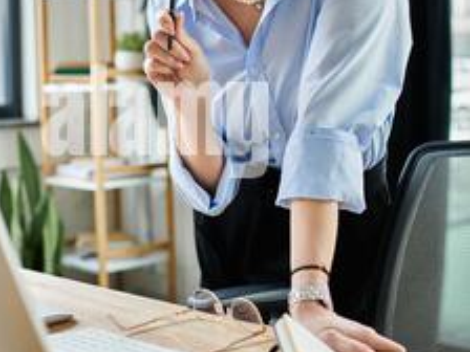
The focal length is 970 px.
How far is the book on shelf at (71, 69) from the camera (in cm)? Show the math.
Endpoints: (53, 69), (90, 68)
Real size ≈ 13.7 cm
Size in the image = √((90 − 53)² + (69 − 68)²) = 37 px
Distance from the camera = focal length × real size ÷ size in the image = 970 × 13.7 ÷ 37 = 359.2 cm
